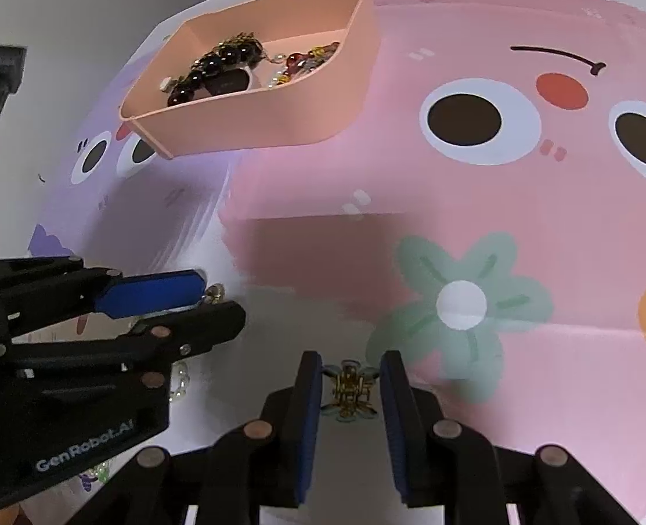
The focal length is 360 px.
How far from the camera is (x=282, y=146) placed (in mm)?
205

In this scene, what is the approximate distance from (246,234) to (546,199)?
15.3 cm

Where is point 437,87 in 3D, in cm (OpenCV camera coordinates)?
(6.7, -10.5, 18.6)

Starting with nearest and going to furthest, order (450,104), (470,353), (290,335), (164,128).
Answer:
(470,353) → (290,335) → (450,104) → (164,128)

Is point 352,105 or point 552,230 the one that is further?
point 352,105

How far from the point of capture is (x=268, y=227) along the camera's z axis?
0.185 m

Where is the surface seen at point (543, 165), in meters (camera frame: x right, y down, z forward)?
(0.108, -0.049, 0.146)

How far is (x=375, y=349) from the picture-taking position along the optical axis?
0.142 m

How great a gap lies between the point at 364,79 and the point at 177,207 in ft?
0.470

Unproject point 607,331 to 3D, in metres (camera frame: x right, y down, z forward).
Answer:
(0.116, 0.028, 0.109)

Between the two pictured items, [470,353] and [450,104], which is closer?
[470,353]

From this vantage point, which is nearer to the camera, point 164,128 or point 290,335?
point 290,335

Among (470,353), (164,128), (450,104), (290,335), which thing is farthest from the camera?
(164,128)

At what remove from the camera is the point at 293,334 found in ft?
0.515

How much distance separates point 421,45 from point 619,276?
0.632 feet

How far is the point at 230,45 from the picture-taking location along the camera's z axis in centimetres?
21.8

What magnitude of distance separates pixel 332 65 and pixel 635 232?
6.64 inches

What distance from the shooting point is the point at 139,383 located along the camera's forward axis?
0.091m

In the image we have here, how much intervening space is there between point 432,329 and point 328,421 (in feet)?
0.188

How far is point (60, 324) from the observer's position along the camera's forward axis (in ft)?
0.744

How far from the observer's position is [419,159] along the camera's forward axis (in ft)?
0.558

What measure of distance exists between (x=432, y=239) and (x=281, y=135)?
106mm

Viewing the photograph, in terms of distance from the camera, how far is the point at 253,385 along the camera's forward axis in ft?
0.505
